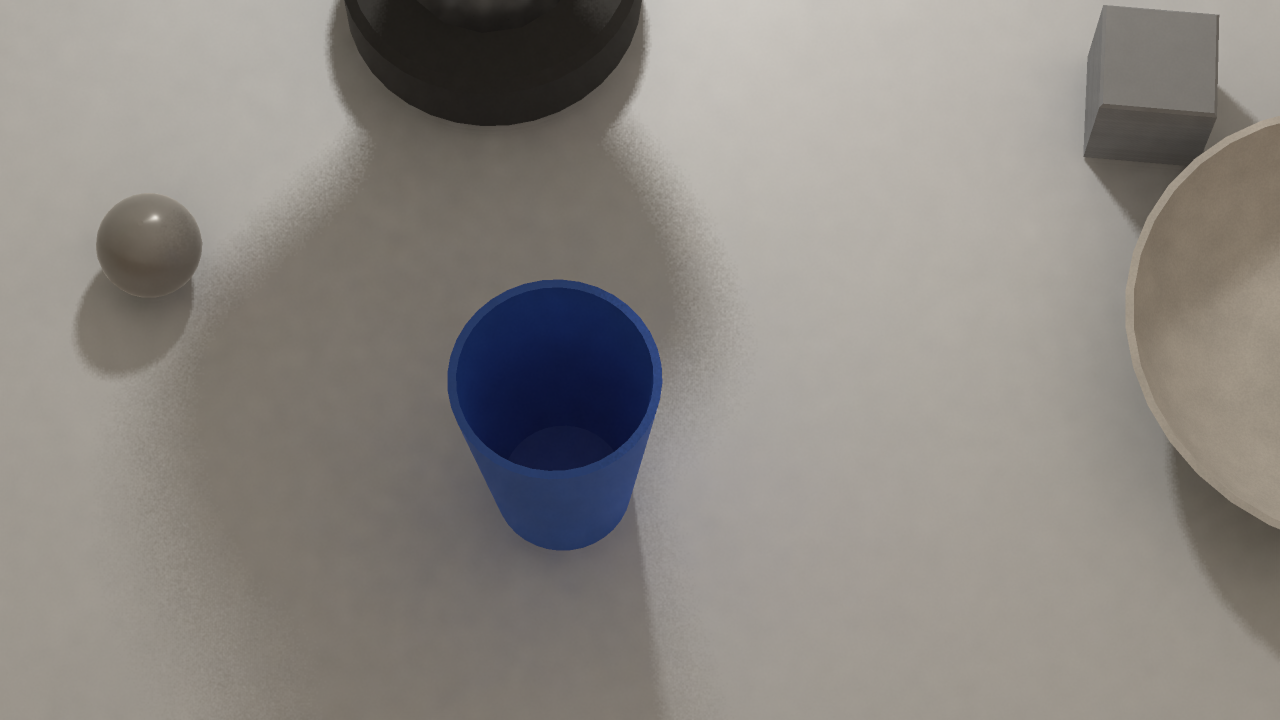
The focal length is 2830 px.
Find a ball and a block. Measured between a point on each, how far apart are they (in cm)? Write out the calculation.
Ball: pixel (149, 245), depth ≈ 105.7 cm
Block: pixel (1151, 85), depth ≈ 107.4 cm
Gap across the image ≈ 38.2 cm
Depth gap = 107.4 − 105.7 = 1.7 cm
Total distance = √(gap across the image² + depth gap²) = √(38.2² + 1.7²) = 38.2 cm
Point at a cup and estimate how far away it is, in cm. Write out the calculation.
Position in the image: (556, 407)
Edges: (447, 380), (647, 440)
Span in pixels = √((647 − 447)² + (440 − 380)²) = 209 px
True span ≈ 7.1 cm
Depth = focal length × true span / span in pixels = 2830 × 7.1 / 209 = 96.1 cm
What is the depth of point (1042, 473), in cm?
106.3
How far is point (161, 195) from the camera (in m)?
1.073
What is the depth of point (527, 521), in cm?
101.6
